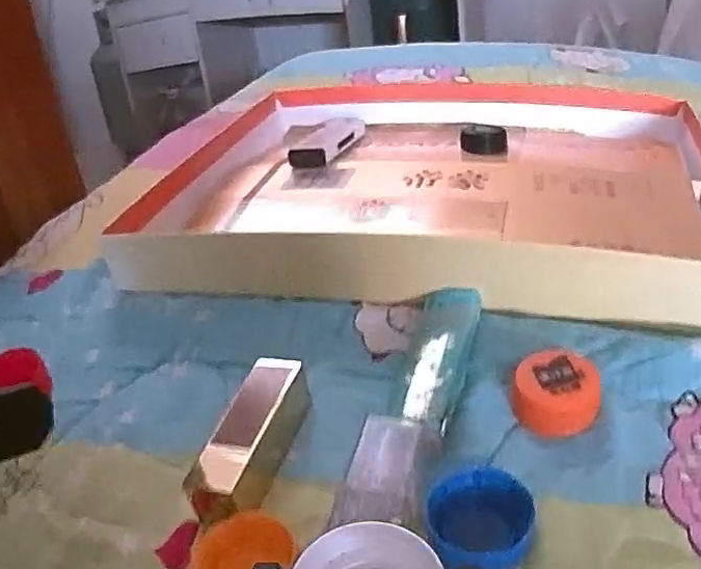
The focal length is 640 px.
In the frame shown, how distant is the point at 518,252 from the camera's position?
24.0 centimetres

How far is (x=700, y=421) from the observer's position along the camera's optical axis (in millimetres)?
193

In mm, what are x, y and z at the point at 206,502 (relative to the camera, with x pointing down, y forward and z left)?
(64, 182, 44)

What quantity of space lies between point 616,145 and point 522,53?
32.1cm

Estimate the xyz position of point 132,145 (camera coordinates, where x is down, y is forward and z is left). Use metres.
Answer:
(-0.562, 2.357, 0.834)

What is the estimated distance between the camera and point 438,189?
350 mm

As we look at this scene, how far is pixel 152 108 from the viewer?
2.19m

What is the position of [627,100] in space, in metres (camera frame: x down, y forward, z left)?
(-0.133, 0.398, -0.184)

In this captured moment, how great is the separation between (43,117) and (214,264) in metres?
0.23

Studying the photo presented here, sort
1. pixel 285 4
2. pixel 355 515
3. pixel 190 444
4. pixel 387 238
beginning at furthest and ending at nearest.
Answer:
pixel 285 4
pixel 387 238
pixel 190 444
pixel 355 515

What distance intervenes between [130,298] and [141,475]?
0.403 ft

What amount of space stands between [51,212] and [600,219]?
357 mm

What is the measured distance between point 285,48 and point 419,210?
1.99 meters

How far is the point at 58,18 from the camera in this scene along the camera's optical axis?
2559mm

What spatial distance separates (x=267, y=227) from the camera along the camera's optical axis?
0.34 m

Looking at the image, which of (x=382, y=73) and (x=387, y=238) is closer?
(x=387, y=238)

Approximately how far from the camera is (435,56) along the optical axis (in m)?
0.67

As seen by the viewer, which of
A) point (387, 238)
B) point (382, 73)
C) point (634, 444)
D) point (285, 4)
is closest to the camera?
point (634, 444)

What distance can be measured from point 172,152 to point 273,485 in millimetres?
361

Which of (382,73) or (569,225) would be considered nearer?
(569,225)

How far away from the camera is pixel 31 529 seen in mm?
193

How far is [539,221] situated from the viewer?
31.1 cm

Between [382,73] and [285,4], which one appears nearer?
[382,73]
